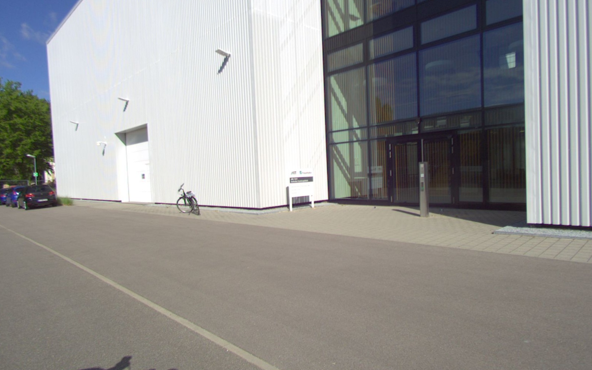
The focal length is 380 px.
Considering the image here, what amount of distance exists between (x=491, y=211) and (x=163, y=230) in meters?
9.42

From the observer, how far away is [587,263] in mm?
5277

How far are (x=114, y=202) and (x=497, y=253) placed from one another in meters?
23.8

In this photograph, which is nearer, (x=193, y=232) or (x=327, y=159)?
(x=193, y=232)

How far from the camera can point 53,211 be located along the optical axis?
2091 cm

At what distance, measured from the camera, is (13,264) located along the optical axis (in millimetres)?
7031

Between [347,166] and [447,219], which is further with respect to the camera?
[347,166]

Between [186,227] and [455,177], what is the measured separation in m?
8.66

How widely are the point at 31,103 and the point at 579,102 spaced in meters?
59.8

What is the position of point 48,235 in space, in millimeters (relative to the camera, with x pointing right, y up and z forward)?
(-7443, -1481, 11052)

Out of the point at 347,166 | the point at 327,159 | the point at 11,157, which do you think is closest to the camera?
the point at 327,159

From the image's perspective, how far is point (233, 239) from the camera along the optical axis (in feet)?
28.3

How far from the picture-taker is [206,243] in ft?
27.4

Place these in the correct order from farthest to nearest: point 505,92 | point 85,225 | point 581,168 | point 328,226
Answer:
point 85,225 → point 505,92 → point 328,226 → point 581,168

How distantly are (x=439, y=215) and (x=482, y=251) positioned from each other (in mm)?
4682

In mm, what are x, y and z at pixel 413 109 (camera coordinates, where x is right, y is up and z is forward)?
(4167, 2601, 13591)

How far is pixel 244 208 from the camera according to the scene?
1473 cm

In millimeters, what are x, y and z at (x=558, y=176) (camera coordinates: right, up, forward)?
(4988, 155, 7408)

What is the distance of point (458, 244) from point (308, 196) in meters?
9.24

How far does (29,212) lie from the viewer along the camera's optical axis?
70.1 ft

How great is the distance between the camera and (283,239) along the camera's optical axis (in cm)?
817

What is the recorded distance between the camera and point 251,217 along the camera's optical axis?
12.4 metres

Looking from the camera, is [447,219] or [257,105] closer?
[447,219]
